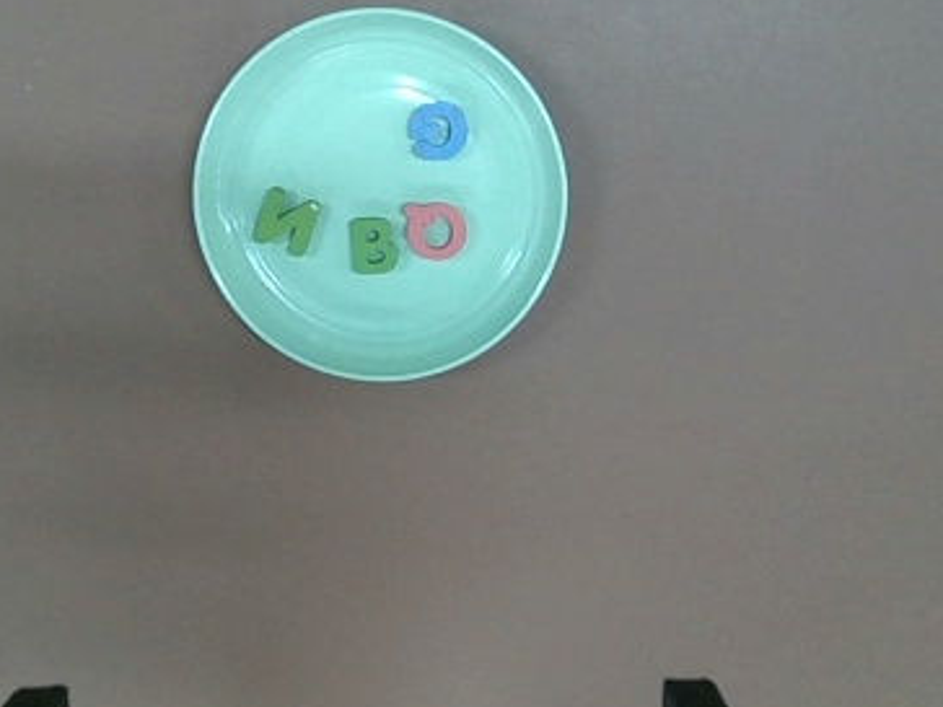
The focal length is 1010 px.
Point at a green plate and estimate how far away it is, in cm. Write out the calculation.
Location: (379, 187)
Endpoints: (195, 194), (566, 194)
Span in the image = 566 - 195 = 371 px
Physical span: about 19.7 cm
Distance = focal length * physical span / span in the image = 1010 * 19.7 / 371 = 53.6 cm
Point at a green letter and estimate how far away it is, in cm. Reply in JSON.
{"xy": [275, 221], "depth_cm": 55.1}
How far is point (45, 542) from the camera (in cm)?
61.1
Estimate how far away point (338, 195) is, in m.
0.552
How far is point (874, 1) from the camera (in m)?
0.524
